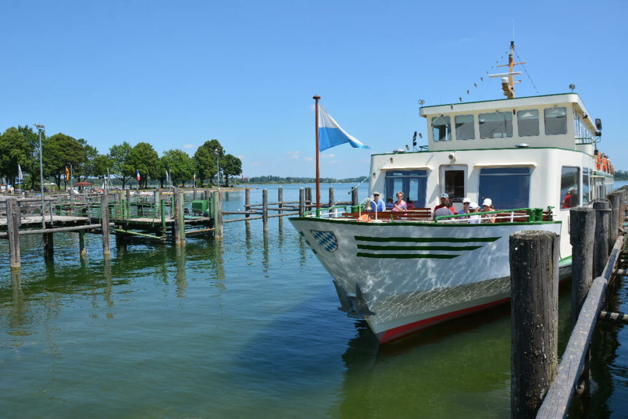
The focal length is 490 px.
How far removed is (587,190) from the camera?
1457 cm

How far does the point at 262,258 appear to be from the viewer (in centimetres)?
2133

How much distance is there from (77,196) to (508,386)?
151 feet

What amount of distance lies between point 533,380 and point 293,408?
4.07 metres

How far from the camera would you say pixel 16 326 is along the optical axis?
12.0 meters

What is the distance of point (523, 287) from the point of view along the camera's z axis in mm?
4512

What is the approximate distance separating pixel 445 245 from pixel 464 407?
8.80ft

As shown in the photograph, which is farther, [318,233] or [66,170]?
[66,170]

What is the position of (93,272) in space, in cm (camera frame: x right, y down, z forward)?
(-829, 235, 1856)

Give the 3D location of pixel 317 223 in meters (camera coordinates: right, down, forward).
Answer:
(0.06, 0.24, 8.34)

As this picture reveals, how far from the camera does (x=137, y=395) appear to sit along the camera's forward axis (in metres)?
8.04

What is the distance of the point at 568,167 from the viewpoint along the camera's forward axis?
1205 centimetres

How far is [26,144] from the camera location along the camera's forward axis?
64562 millimetres

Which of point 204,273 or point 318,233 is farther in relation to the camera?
point 204,273

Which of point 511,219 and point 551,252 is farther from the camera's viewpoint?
point 511,219

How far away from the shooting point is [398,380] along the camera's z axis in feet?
27.9

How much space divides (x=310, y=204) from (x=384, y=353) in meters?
21.8

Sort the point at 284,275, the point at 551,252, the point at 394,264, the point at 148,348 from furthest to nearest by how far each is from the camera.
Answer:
1. the point at 284,275
2. the point at 148,348
3. the point at 394,264
4. the point at 551,252

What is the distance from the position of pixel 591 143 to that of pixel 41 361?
46.8 feet

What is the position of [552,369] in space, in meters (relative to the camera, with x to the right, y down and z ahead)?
(2.22, 1.49, 4.60)

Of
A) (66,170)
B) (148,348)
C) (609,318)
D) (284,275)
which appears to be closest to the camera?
(609,318)

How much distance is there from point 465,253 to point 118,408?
6.37 m

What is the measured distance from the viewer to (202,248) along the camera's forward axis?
23625 mm
